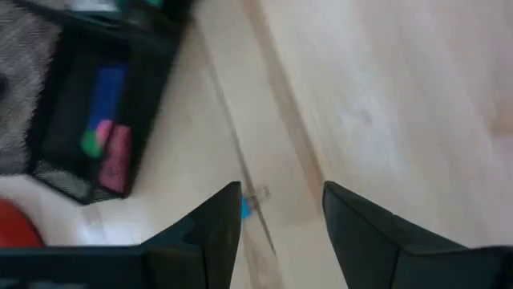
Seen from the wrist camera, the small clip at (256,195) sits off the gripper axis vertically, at 1.2 inches down.
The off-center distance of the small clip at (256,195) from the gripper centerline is 0.5 inches left.
